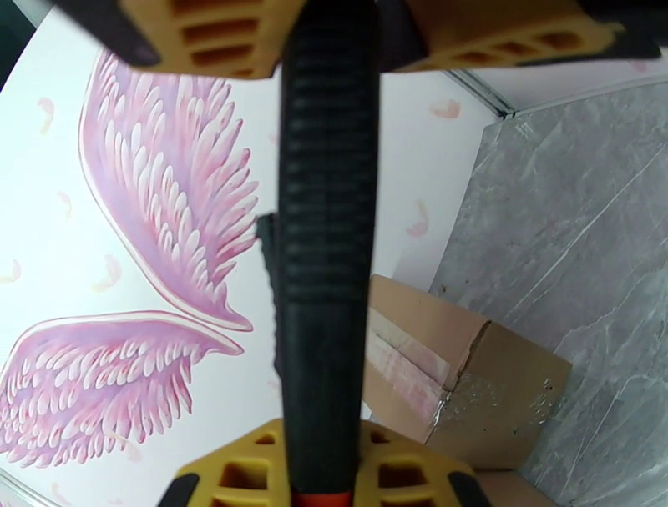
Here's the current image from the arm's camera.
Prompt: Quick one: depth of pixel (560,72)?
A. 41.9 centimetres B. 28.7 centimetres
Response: A. 41.9 centimetres

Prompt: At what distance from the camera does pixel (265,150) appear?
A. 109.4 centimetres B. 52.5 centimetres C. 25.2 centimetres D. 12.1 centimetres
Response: B. 52.5 centimetres

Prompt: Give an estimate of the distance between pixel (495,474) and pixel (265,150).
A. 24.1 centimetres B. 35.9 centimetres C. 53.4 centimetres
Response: C. 53.4 centimetres

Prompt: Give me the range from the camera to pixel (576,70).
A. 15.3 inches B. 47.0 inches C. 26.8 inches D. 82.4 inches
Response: A. 15.3 inches

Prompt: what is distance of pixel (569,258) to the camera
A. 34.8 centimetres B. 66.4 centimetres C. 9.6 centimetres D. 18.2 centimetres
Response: A. 34.8 centimetres

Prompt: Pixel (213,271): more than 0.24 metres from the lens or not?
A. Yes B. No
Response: A. Yes

